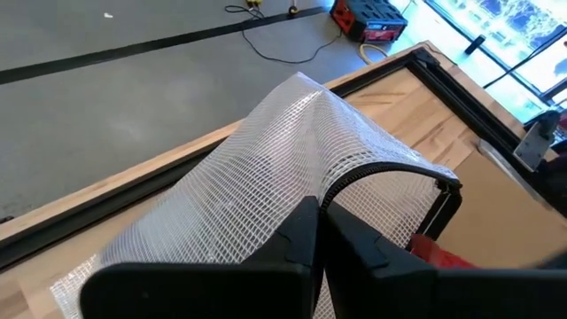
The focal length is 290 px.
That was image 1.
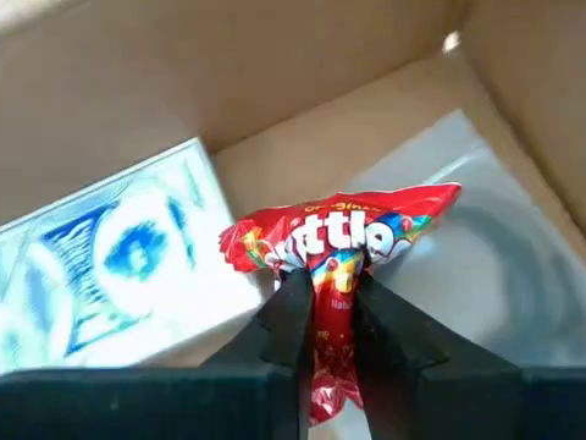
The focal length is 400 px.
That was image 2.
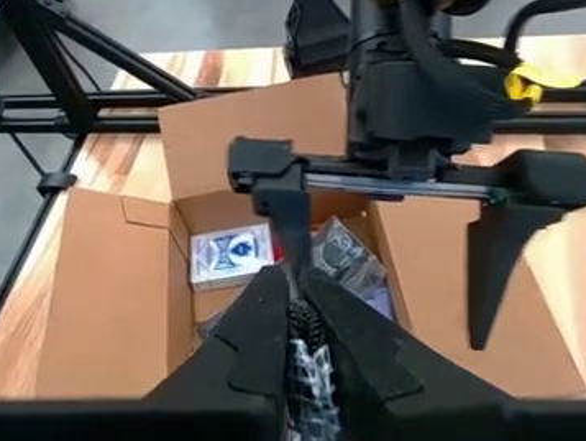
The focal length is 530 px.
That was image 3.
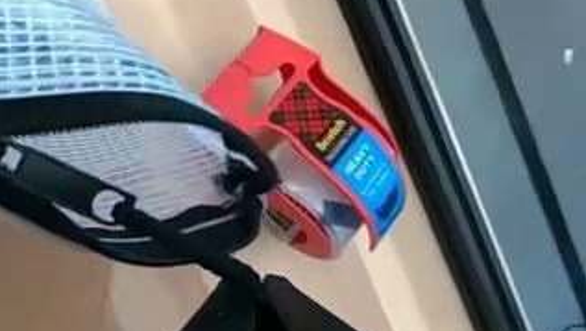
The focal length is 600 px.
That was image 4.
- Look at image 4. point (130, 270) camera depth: 26.3 cm
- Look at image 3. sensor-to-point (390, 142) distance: 26.3 cm
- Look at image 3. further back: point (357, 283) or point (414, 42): point (357, 283)
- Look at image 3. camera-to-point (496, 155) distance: 66.2 cm
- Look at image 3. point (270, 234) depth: 59.7 cm
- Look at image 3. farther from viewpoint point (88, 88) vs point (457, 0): point (88, 88)
